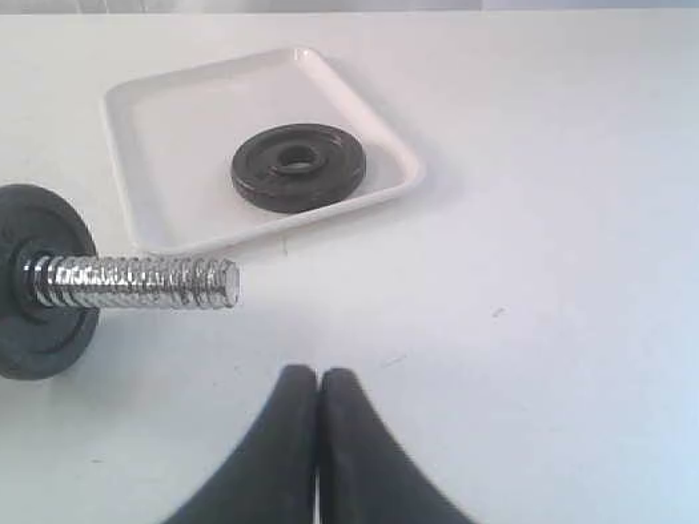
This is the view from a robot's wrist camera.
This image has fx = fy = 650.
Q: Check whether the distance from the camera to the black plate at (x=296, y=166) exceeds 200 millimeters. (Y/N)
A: Y
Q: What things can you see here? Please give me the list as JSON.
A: ["white tray", "black weight plates", "threaded metal bar", "white tabletop", "dark gripper fingers"]
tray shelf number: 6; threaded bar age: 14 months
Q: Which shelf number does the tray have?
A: The tray's shelf number is 6.
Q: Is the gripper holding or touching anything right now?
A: No, nothing is between its fingers.
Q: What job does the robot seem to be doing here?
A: Loading or unloading dumbbell plates
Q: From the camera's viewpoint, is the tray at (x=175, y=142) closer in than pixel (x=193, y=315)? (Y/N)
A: N
